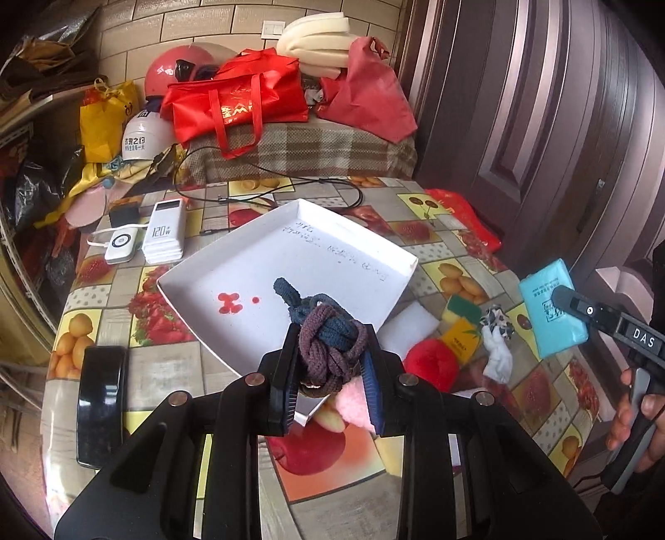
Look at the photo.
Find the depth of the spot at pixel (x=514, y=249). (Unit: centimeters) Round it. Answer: 68 centimeters
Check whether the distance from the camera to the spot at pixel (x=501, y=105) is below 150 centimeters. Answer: yes
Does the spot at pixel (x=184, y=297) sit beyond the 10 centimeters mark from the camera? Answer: yes
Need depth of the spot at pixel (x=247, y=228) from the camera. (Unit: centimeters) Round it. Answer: 39 centimeters
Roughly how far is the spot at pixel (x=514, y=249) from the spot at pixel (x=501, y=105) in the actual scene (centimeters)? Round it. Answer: 50 centimeters
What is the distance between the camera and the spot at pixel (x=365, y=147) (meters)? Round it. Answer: 0.72 meters
